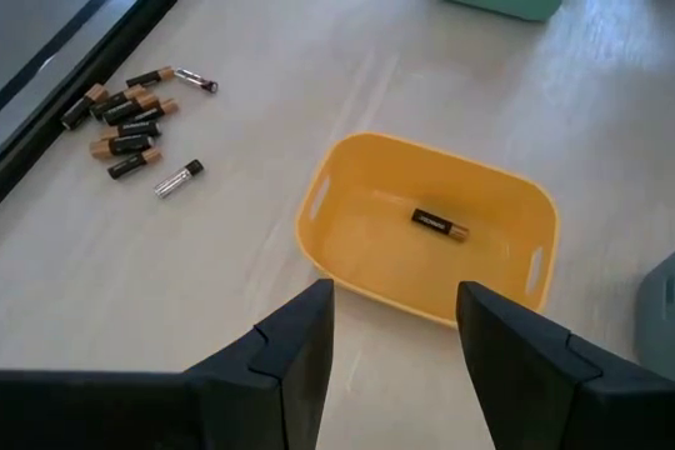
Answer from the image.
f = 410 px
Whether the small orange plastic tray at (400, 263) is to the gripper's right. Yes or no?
Yes

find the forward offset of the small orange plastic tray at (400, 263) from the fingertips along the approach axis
175 mm

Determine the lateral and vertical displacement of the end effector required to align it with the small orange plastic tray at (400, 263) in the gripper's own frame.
Right by 28 mm, down by 70 mm

